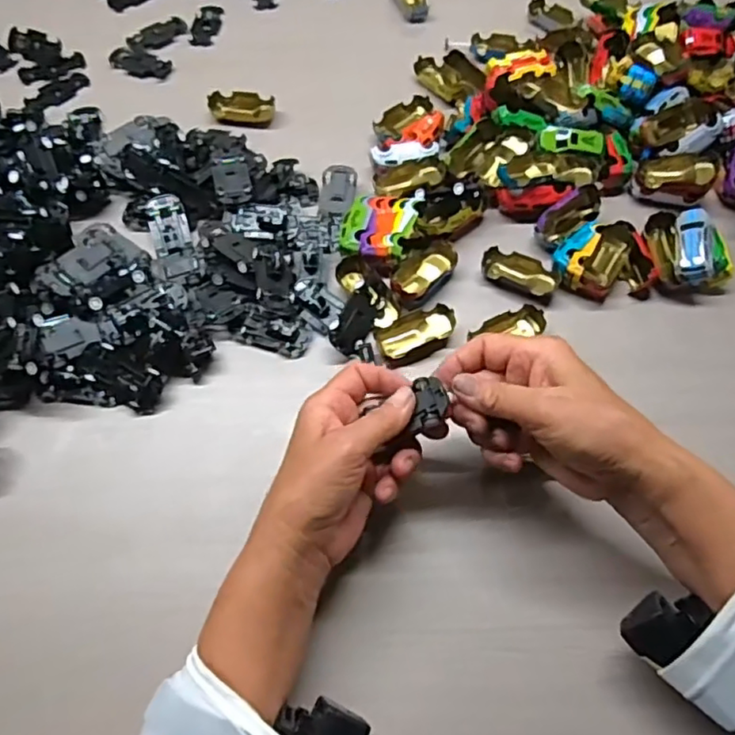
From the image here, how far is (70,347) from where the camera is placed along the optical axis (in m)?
0.46

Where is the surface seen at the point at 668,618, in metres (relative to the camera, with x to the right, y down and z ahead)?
(0.166, 0.137, 0.320)

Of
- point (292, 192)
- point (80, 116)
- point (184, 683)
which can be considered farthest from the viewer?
point (80, 116)

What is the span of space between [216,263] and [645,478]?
35.8 centimetres

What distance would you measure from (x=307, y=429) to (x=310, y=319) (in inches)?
5.80

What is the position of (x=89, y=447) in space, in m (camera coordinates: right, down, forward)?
(-0.198, 0.058, 0.441)

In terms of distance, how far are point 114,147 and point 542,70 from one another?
41.7cm

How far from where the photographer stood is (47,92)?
624mm

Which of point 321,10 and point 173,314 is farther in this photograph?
point 321,10

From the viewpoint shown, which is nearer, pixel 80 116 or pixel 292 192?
pixel 292 192

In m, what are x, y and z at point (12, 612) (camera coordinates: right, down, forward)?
(-0.238, 0.165, 0.418)

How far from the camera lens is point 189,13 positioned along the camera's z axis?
0.68 metres

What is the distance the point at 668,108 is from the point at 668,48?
0.07 metres

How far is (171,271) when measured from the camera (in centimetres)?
49.7

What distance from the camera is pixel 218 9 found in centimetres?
68.8

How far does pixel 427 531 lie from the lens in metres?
0.40

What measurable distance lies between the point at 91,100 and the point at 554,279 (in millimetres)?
485

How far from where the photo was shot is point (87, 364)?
1.495ft

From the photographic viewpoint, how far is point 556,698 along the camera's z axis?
0.35 m

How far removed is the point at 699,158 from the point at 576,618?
41.0cm

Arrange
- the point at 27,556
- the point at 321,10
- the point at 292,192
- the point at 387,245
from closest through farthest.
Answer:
the point at 27,556, the point at 387,245, the point at 292,192, the point at 321,10

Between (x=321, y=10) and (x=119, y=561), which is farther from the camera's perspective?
(x=321, y=10)

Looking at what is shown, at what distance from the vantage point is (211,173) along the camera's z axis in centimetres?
53.5
